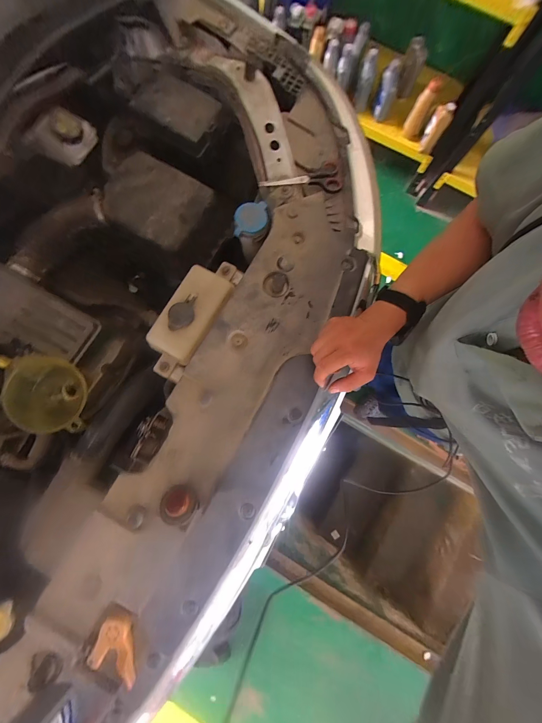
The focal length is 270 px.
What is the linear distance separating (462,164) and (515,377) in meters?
1.59

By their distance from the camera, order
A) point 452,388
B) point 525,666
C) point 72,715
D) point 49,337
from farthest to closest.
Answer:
point 49,337, point 72,715, point 452,388, point 525,666

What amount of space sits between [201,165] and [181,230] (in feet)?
0.70

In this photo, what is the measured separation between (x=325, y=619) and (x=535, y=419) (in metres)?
1.62

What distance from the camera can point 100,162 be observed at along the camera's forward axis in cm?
70.7

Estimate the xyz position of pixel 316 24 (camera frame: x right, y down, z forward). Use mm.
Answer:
(217, -1592, 1255)

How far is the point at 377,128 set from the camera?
1.33m

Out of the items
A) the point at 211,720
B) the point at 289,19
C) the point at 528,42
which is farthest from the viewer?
the point at 289,19

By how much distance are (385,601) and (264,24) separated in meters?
2.33

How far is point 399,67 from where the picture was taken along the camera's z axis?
117.8 centimetres

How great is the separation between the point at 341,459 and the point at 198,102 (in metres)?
2.19

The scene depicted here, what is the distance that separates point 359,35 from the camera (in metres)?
1.22

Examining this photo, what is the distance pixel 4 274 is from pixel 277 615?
166.8cm

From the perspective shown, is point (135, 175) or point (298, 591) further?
point (298, 591)

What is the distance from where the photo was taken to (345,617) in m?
1.25

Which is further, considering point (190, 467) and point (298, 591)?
point (298, 591)

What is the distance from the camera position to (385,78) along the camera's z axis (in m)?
1.20

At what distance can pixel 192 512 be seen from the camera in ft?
1.28

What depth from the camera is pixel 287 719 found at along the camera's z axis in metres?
1.18

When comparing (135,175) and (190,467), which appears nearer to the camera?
(190,467)

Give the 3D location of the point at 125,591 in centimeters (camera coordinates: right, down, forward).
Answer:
(-21.1, 33.3, 38.5)

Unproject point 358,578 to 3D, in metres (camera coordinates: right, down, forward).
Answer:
(0.511, 1.268, 1.549)

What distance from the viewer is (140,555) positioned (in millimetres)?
389
